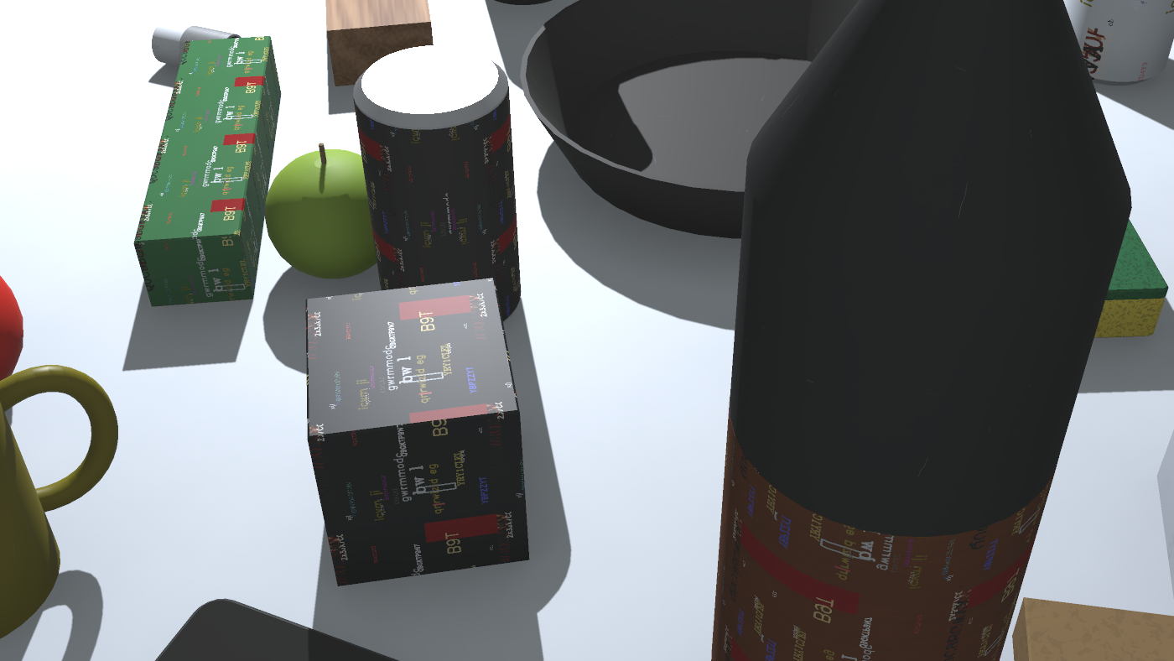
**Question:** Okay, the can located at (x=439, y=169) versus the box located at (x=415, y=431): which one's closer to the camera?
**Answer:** Pretty sure it's the box.

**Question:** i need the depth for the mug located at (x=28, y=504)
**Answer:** 50.4 cm from the camera.

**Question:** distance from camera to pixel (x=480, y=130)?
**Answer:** Maybe 56.6 cm.

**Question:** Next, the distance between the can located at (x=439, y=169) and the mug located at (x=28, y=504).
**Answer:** My estimate is 20.6 cm.

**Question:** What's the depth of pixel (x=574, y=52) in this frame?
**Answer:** Roughly 79.0 cm from the viewpoint.

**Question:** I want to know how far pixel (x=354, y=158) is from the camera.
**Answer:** The depth is 65.1 cm.

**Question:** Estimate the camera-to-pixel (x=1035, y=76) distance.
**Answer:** Depth: 27.9 cm.

